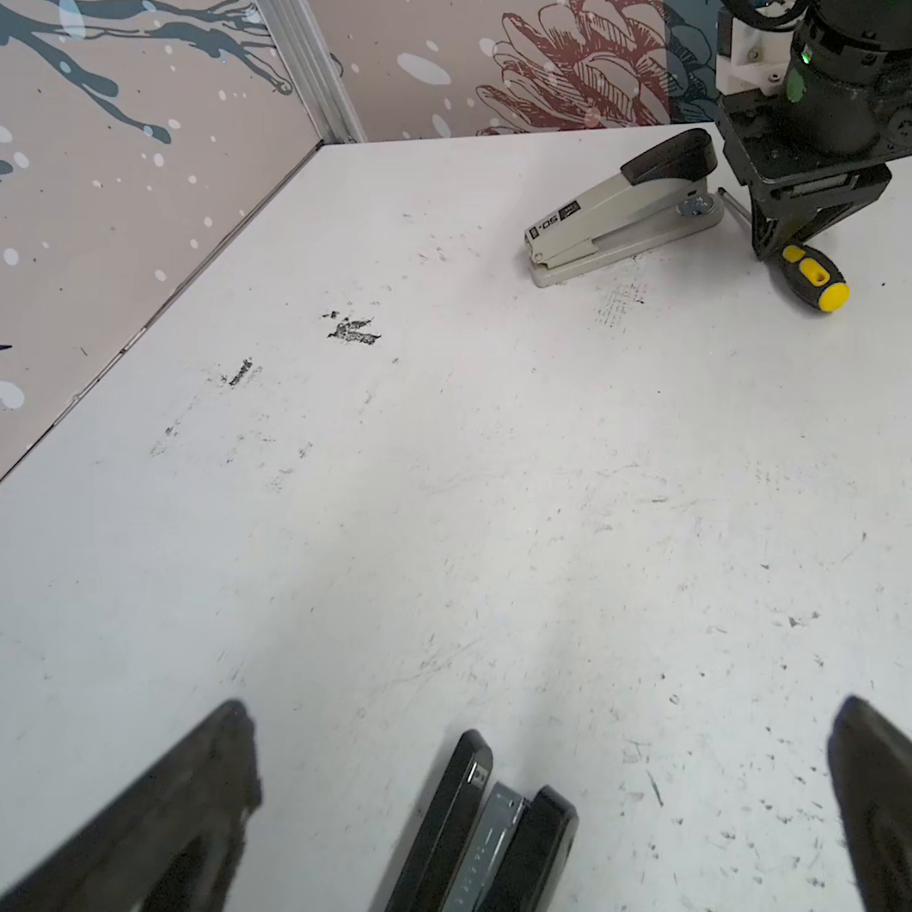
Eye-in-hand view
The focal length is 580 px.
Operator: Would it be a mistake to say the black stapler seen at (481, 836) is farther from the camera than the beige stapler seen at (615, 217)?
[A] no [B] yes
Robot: B
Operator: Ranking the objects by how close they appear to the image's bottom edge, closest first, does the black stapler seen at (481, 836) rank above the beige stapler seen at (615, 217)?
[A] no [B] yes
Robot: B
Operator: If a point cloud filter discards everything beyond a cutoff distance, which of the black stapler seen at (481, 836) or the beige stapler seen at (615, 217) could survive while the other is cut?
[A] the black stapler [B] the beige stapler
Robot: A
